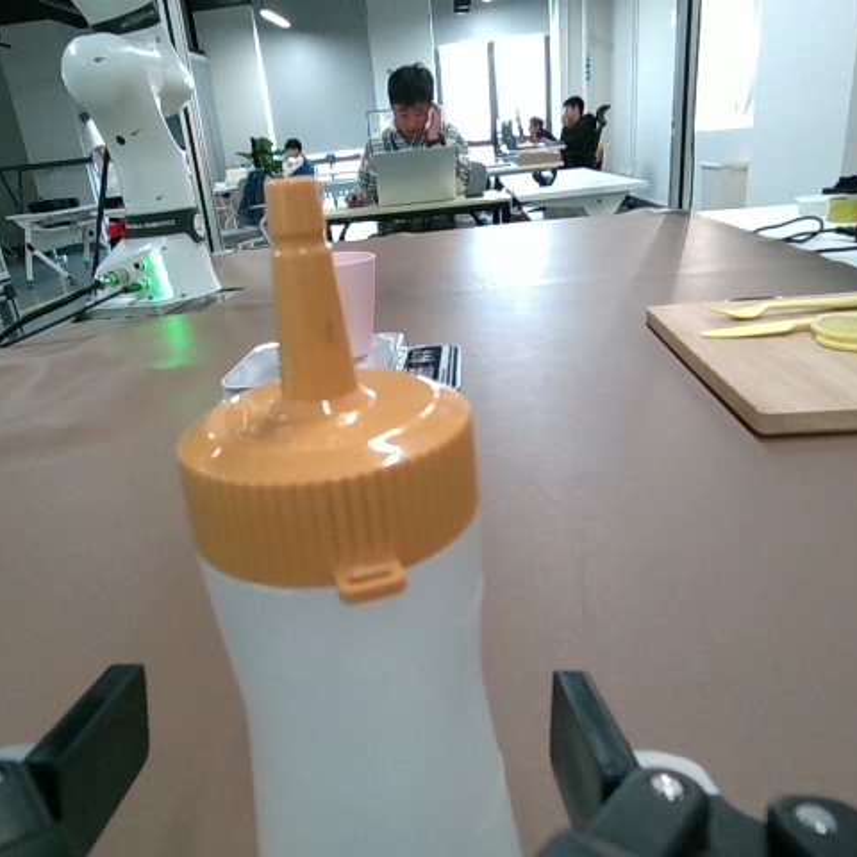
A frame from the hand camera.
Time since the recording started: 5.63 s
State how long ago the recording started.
5.63 s
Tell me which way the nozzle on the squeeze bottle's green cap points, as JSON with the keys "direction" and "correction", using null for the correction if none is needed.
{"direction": "up", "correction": "The cap is orange, not green."}
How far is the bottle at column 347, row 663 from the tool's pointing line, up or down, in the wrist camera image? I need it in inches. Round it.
up: 1
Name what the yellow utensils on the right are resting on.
A wooden board
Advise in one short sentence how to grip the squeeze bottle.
Grip it gently around the body, without squeezing hard enough to push out any contents.
